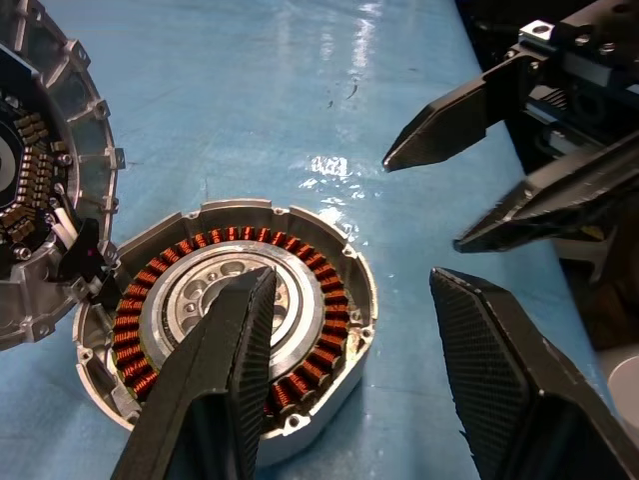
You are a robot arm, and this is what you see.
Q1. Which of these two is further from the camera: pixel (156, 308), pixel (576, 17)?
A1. It would be pixel (576, 17).

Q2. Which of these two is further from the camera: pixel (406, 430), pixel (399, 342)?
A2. It would be pixel (399, 342).

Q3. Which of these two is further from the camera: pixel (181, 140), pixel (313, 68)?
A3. It would be pixel (313, 68).

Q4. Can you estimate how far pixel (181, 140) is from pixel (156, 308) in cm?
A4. They're about 15.8 cm apart.

